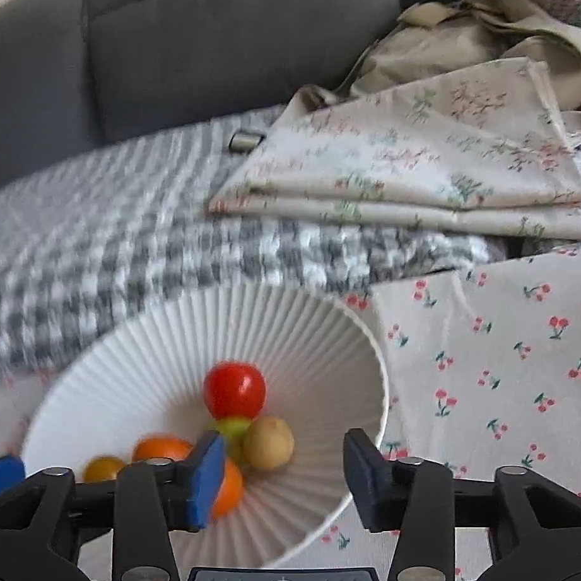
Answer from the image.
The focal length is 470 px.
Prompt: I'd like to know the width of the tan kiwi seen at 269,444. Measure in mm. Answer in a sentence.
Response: For the tan kiwi seen at 269,444, the width is 26 millimetres.

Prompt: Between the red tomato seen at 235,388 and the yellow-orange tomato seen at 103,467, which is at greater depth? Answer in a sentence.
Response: From the camera's viewpoint, the farther of the red tomato seen at 235,388 and the yellow-orange tomato seen at 103,467 is the red tomato.

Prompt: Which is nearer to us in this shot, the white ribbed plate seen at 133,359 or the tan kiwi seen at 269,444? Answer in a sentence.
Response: Comparing how far the white ribbed plate seen at 133,359 and the tan kiwi seen at 269,444 are from the camera, the nearer is the tan kiwi.

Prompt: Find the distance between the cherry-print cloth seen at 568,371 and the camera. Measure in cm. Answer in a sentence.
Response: Along the camera's viewing axis, the cherry-print cloth seen at 568,371 is 23.1 centimetres out.

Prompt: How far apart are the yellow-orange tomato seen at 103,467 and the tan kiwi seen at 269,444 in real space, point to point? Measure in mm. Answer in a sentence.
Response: In the real scene, the yellow-orange tomato seen at 103,467 and the tan kiwi seen at 269,444 are separated by 87 millimetres, point to point.

